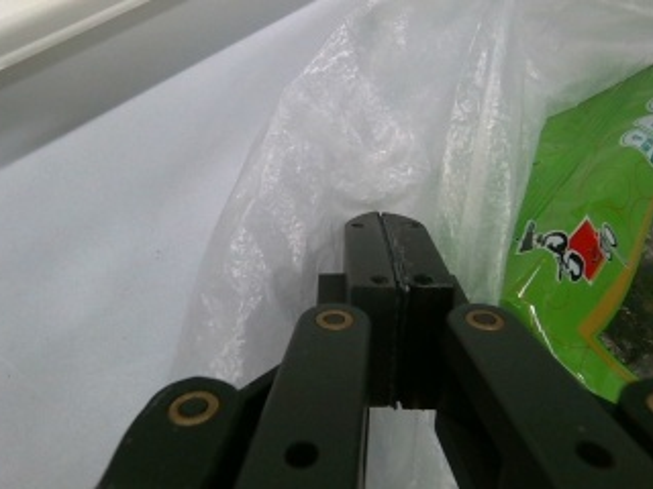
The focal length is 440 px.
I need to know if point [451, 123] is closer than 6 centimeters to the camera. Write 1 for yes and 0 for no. 0
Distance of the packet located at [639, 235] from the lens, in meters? 0.107
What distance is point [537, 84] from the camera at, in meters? 0.137
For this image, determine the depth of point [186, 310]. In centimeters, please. 10.2
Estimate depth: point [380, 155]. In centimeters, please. 11.5
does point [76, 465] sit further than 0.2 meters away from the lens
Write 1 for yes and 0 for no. 0
